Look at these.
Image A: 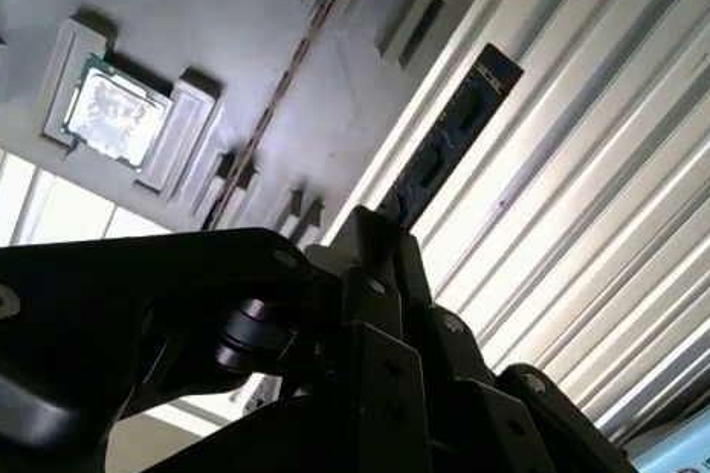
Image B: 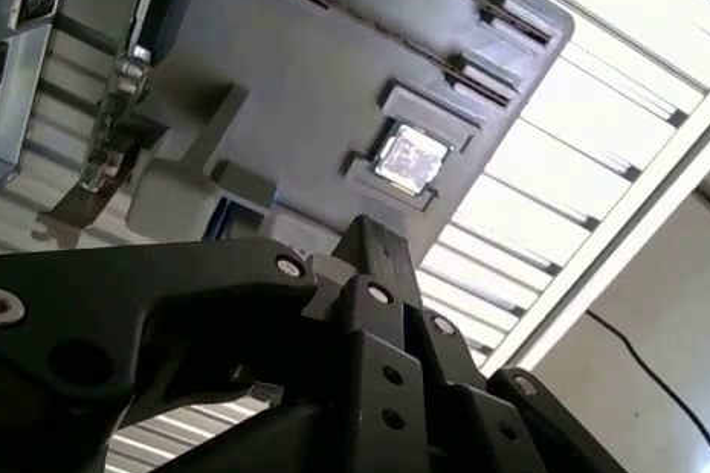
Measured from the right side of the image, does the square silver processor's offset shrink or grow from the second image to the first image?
grow

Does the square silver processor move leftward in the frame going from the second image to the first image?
yes

